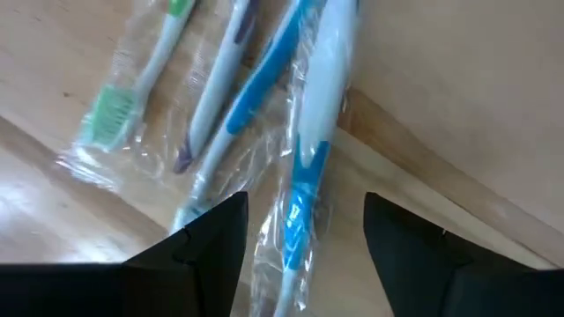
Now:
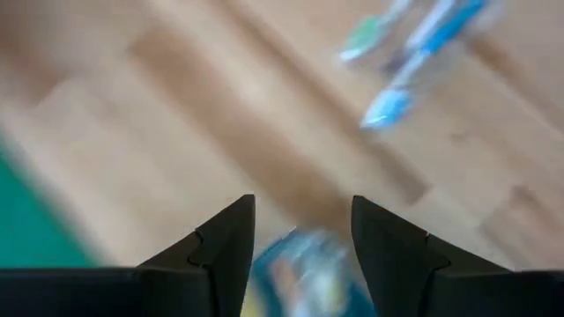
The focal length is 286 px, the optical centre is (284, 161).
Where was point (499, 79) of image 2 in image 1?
[342, 143]
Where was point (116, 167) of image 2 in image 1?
out of view
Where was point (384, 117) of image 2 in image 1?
hidden
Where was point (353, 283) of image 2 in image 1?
out of view
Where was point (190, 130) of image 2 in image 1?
out of view
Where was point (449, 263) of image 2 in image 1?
on the gripper
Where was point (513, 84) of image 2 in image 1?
[366, 146]
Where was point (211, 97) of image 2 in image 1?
out of view
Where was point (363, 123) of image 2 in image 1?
hidden
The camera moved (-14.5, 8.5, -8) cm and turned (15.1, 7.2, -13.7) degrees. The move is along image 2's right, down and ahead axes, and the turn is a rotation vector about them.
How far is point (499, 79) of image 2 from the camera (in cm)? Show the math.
Match in image 1: (342, 143)
Lens distortion: small
With the camera's turn undone = (342, 143) rotated by (-15.1, -7.2, 13.7) degrees = (300, 228)
Disparity in x = 300 - 499 = -199 px
Pixels from centre = 300 - 284 = 16 px
Depth = (focal length * move right - pixels from centre * move ahead) / disparity = (286 * (-14.5) - 16 * (-8)) / (-199) = (-4147 - (-128)) / (-199) = -4019 / (-199) = 20.2 cm
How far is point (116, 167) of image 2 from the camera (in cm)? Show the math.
Match in image 1: out of view, so can't triangulate
Estimated depth ≈ 21.2 cm
